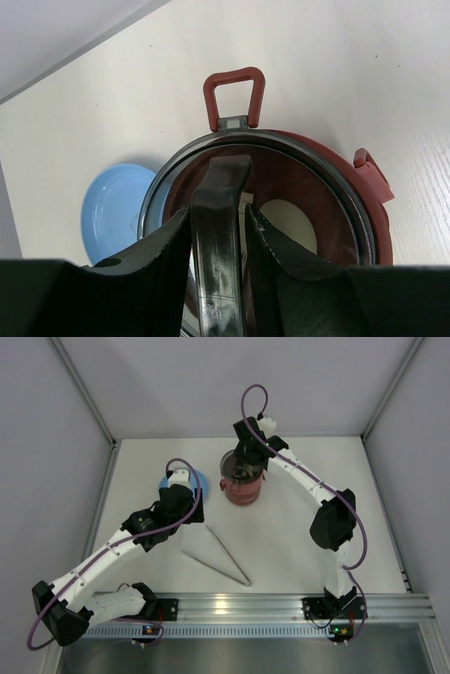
Q: Which lies at a shorter distance from the camera: the surface at (85, 44) or the dark arched handle at (224, 182)?
A: dark arched handle at (224, 182)
Q: does the camera sit more than 10in from the surface at (197, 163)
Yes or no?
A: no
Q: How far away does the surface at (302, 130) sit from the point where this was shot (inches)? Leave out the unit.
A: 12.3
Q: The surface at (314, 156) and the surface at (63, 221): which is further from the camera?
A: surface at (63, 221)
Q: Estimate the camera's range to the surface at (428, 78). Give it in inches. Leave out the unit.
A: 10.4
Q: What's the depth of the surface at (34, 188) in this frame (inches)? Leave out the unit.
A: 20.2
Q: For the log: distance between the dark arched handle at (224, 182) and the surface at (197, 163) (inches)? Leave out the unit.
A: 2.4
